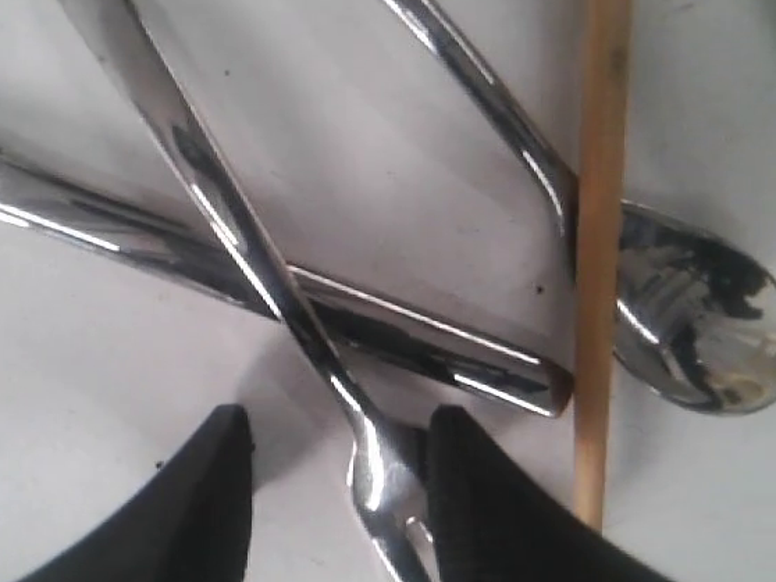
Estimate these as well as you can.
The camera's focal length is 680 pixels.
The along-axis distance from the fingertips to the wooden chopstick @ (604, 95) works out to 1.2 cm.
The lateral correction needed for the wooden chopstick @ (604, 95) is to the right.
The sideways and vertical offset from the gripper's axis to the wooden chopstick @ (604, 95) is 4.2 cm to the right and 6.0 cm up.
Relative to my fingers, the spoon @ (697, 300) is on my right.
